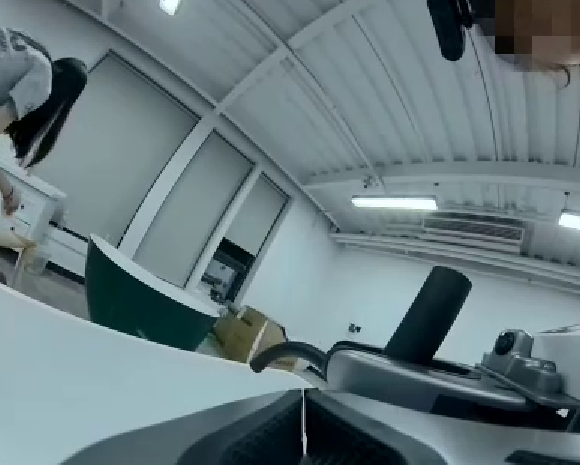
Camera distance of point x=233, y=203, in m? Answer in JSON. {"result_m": 3.34}
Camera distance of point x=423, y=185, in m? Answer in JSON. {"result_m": 2.59}
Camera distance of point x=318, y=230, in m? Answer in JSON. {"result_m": 4.34}
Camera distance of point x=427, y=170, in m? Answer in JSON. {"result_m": 2.21}
